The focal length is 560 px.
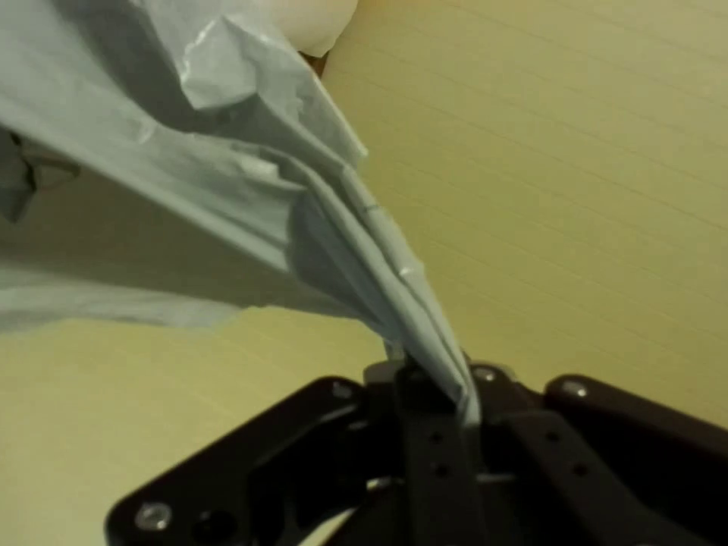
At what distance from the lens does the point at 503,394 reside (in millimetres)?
122

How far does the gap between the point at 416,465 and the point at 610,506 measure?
0.092 feet

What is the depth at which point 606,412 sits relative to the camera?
11.5cm

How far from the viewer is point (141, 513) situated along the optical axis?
0.272 ft

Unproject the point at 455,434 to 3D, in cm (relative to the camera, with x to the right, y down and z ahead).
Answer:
(1.6, 2.9, 9.9)

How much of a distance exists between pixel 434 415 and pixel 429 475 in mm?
19

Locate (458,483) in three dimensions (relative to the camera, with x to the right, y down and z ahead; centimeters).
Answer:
(1.4, 3.2, 8.6)

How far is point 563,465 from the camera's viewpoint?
92mm

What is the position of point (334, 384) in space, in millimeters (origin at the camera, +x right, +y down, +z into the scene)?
(-7, 24, 120)

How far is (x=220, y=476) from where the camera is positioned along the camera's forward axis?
3.61 inches

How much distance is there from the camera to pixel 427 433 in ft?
0.323

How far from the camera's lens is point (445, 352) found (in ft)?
0.400

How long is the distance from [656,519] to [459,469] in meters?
0.027

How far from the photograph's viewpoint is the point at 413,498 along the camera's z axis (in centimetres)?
8.1

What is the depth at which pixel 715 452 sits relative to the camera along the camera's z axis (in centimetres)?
10.3
